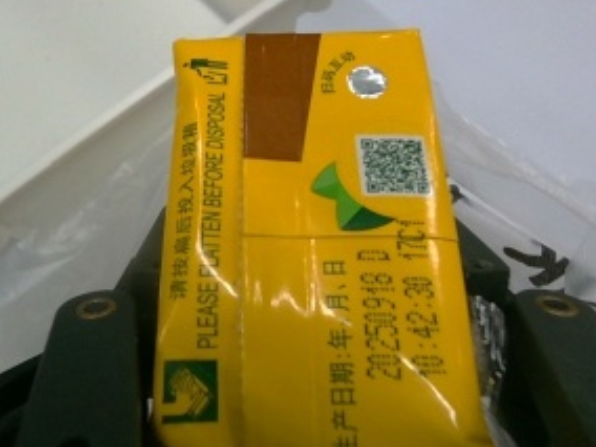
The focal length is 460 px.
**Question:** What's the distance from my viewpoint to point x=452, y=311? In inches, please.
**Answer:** ~2.7 inches

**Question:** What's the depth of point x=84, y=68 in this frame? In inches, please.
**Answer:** ~10.1 inches

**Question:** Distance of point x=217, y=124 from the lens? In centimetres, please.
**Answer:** ~8.1 centimetres

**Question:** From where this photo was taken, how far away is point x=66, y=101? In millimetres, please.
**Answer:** ~249 millimetres

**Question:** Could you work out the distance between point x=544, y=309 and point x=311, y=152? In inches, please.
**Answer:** ~1.8 inches

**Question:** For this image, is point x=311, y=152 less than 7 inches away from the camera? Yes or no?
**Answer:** Yes

